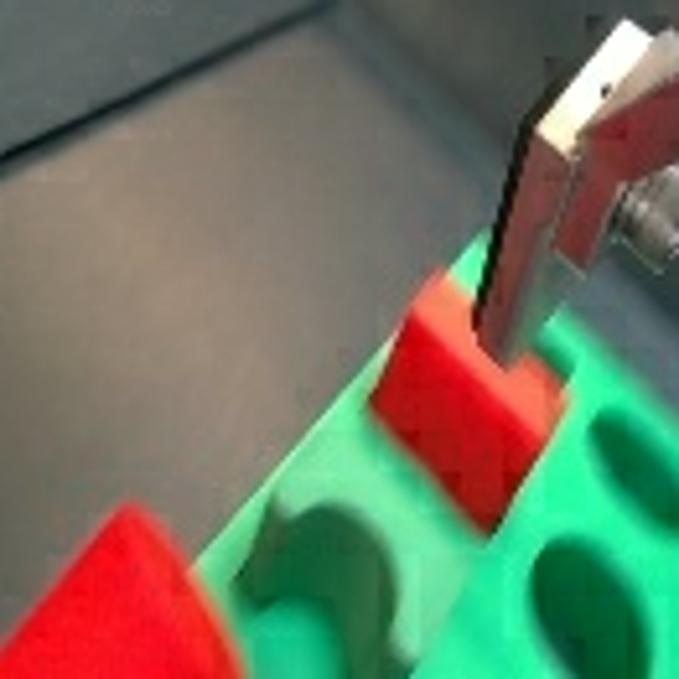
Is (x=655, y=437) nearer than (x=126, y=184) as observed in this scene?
Yes

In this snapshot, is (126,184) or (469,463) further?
(126,184)

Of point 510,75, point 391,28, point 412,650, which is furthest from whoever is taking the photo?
point 391,28

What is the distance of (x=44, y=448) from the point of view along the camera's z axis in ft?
1.137

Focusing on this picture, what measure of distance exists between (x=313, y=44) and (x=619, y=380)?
27.3cm

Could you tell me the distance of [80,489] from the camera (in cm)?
34.3

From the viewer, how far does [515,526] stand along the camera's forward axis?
0.345 meters

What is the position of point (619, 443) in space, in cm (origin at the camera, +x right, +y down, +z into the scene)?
(13.5, 3.7, 40.7)

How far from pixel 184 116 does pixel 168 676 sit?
0.335 meters

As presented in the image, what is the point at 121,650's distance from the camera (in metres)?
0.187

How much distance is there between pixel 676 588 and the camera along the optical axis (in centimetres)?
35.6

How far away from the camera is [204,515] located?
35.7 cm

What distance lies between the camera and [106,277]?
1.316ft

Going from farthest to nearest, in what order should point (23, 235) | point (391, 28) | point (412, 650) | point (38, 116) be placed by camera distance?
1. point (391, 28)
2. point (38, 116)
3. point (23, 235)
4. point (412, 650)

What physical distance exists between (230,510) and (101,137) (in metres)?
0.188

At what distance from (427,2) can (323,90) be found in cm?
9.6

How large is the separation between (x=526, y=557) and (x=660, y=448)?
0.100 meters

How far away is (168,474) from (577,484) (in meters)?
0.181

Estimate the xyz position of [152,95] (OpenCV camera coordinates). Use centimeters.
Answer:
(-11.3, -11.1, 47.8)

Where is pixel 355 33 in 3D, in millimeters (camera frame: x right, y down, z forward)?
(11, -167, 580)

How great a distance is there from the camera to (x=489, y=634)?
31.5 cm

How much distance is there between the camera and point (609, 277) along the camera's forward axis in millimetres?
527

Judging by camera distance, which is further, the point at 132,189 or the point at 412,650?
the point at 132,189
